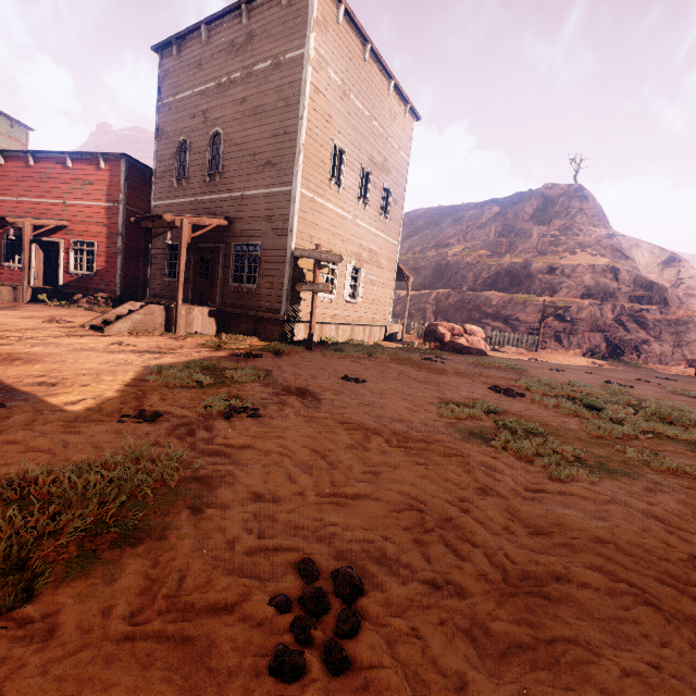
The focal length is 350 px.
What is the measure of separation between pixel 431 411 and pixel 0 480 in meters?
5.04

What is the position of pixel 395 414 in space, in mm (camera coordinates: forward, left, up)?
(5250, -714, -1009)

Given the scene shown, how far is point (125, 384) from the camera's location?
5332 mm

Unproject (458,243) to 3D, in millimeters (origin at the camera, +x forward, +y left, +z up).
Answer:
(42719, -13550, 12882)

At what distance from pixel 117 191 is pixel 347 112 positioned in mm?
10779

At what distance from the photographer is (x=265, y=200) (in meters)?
11.5

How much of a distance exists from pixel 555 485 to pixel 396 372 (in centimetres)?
562

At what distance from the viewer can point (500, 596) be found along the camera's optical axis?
1951mm

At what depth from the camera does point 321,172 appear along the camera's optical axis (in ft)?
38.4

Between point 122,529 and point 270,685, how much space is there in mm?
1335

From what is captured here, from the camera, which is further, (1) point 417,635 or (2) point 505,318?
(2) point 505,318

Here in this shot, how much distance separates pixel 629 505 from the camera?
3238mm

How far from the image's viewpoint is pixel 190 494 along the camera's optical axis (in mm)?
2578

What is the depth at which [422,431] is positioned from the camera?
4715 mm

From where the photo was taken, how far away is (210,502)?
253 centimetres

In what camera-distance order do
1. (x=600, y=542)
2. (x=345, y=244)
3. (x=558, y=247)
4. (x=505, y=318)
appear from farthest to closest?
(x=558, y=247) > (x=505, y=318) > (x=345, y=244) > (x=600, y=542)

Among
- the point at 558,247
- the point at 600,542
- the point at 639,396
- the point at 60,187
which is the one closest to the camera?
the point at 600,542

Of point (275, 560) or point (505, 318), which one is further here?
point (505, 318)

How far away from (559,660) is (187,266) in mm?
14987

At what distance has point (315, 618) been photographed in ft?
5.56

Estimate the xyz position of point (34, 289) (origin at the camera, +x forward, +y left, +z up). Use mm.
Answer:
(15180, 13685, 2538)

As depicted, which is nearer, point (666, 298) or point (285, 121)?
point (285, 121)

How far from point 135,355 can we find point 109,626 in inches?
273
